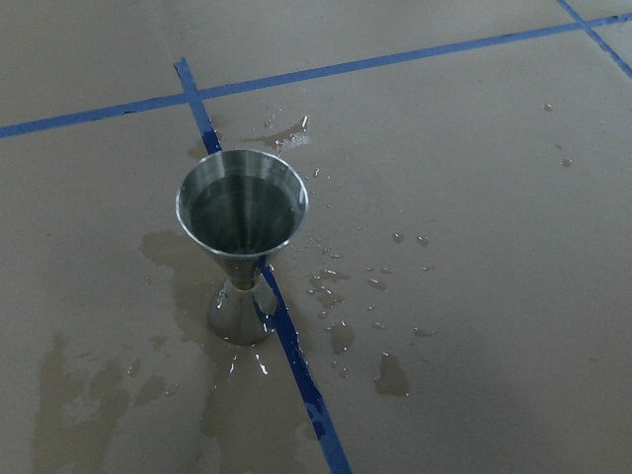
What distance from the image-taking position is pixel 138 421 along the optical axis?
233mm

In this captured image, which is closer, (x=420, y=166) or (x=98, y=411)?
(x=98, y=411)

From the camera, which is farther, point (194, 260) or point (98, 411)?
point (194, 260)

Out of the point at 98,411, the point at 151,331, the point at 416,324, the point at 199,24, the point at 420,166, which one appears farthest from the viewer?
the point at 199,24

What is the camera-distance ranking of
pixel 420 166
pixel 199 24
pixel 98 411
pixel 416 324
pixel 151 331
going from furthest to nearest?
pixel 199 24 > pixel 420 166 > pixel 416 324 > pixel 151 331 > pixel 98 411

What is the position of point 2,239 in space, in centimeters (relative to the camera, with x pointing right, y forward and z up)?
(-18.5, 27.0, 0.0)

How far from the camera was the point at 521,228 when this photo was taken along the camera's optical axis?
32.6 cm

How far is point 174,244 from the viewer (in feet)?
0.929

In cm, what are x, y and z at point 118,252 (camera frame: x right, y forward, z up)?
(-11.9, 27.6, -0.8)

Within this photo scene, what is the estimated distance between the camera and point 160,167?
12.19 inches

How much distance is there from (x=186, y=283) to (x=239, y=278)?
0.083 m

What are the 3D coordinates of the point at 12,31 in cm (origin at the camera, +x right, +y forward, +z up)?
(-23.6, 35.3, 16.2)

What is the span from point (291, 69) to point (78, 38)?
0.168 meters

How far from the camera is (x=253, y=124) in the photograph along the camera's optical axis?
0.340 meters

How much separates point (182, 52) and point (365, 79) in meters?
0.150

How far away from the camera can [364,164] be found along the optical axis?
336 mm

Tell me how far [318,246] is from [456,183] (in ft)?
0.392

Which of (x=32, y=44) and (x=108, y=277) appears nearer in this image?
(x=108, y=277)

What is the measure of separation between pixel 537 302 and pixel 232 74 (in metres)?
0.278

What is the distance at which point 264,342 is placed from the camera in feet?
0.858

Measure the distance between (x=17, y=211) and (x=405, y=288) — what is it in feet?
0.800

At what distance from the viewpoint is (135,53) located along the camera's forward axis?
0.359 m

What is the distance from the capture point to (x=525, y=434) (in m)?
0.256
